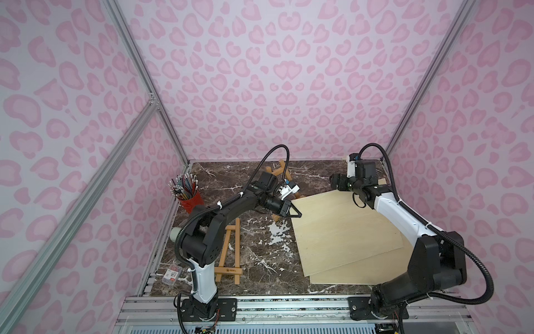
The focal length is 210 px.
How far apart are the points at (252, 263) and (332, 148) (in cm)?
77.0
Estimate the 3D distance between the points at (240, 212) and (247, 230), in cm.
36.9
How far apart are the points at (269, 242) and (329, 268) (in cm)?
26.9
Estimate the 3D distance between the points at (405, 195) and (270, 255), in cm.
78.4
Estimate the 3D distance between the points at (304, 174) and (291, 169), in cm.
8.1
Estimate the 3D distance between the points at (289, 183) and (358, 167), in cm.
26.1
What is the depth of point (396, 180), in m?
1.172
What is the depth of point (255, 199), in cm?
66.5
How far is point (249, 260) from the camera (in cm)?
86.9
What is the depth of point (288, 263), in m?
0.860
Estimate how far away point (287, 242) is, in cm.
91.8
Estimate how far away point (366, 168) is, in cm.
67.8
